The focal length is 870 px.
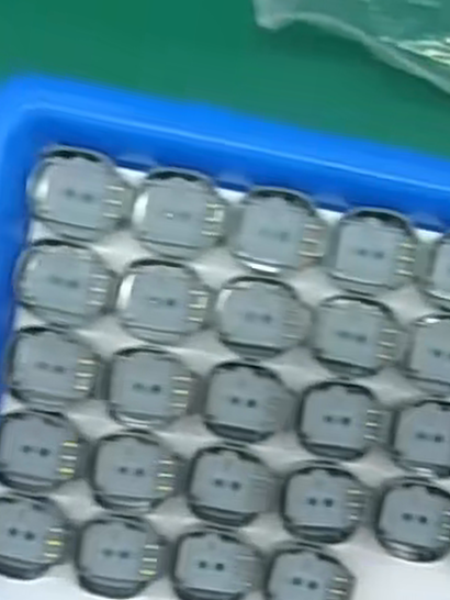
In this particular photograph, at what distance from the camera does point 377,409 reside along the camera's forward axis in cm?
26.4

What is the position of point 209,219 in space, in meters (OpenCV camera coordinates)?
(-0.004, -0.023, 0.268)

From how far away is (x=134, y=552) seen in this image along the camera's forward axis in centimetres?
26.2

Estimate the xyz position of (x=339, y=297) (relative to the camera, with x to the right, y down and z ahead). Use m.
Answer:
(0.035, 0.000, 0.267)

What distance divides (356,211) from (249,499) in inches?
3.64

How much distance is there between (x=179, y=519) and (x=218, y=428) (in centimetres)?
3.1

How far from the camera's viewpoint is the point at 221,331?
0.266 m

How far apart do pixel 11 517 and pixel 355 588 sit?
10.8cm

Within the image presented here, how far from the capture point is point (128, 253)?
0.269 metres

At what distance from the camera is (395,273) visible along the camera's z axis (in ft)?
0.874

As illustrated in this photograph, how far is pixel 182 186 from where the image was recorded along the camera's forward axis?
26.7cm

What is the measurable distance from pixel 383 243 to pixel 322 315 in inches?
1.12

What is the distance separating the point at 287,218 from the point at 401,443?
0.077 meters

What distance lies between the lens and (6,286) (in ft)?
0.869

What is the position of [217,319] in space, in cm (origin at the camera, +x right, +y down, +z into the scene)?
(-0.2, 0.6, 26.6)

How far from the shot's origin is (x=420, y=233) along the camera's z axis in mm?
266

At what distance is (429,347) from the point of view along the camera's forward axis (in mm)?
267
